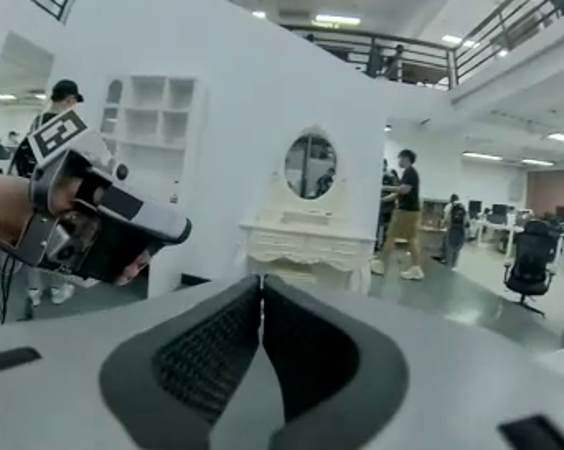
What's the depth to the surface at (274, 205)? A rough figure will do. 7 feet
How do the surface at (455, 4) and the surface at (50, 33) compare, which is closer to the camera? the surface at (50, 33)
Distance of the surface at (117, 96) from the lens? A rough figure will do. 6 feet
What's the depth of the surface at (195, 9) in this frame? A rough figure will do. 6 feet
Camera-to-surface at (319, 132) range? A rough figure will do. 7 feet
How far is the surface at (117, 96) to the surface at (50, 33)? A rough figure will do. 5 feet
